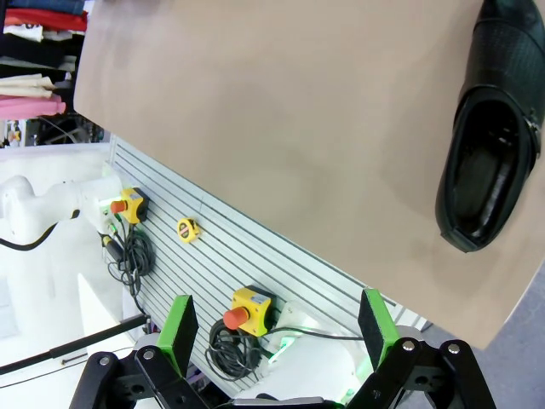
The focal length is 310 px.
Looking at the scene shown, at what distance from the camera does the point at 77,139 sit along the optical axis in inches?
119.79

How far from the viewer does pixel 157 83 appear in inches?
21.29

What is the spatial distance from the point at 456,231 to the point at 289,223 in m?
0.239

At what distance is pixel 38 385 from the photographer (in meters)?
1.362

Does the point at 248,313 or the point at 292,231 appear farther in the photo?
the point at 248,313

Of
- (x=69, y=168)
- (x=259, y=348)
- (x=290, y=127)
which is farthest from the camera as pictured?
(x=69, y=168)

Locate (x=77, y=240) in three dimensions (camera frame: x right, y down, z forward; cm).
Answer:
(-130.7, 21.2, 177.8)

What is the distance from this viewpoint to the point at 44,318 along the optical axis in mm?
1605

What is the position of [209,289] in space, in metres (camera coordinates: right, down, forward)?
(-0.158, 0.200, 0.744)

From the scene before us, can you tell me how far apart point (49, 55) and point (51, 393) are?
2120mm

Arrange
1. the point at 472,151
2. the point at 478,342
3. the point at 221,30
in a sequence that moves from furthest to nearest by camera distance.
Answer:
the point at 221,30, the point at 478,342, the point at 472,151

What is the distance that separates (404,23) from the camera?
278 millimetres

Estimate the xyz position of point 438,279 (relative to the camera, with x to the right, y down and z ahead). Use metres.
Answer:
(0.184, 0.078, 0.301)

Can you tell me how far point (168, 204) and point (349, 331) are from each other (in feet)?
1.821

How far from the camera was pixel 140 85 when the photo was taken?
0.578 meters

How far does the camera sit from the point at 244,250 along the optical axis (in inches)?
25.72

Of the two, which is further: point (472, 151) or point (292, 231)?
point (292, 231)

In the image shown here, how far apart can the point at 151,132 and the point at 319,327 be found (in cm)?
50.3

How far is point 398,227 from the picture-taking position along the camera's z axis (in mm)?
323

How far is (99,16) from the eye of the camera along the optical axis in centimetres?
69.8

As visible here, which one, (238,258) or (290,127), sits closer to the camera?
(290,127)

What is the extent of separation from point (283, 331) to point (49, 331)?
6.562ft

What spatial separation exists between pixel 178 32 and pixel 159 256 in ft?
2.021
